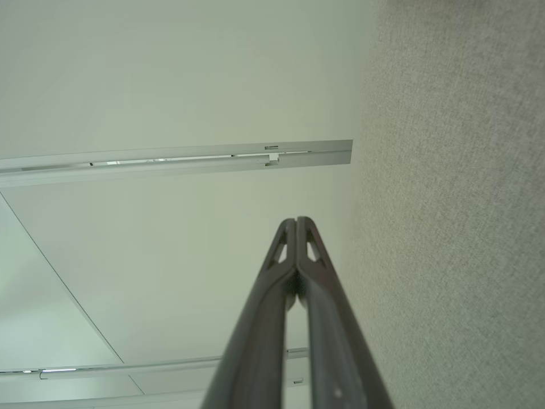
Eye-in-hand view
### Can you tell me whether the point at (132, 174) or the point at (391, 342) is closer to the camera?
The point at (391, 342).

### Say whether the point at (29, 142) is located less than 50 inches from the camera that shot this. (yes/no)
Yes.

### Answer this for the image: the point at (138, 141) closer to the camera than the point at (26, 313)? (yes/no)
Yes.

### ok so the point at (445, 327) and the point at (163, 52), which one is further away from the camera in this shot
The point at (163, 52).

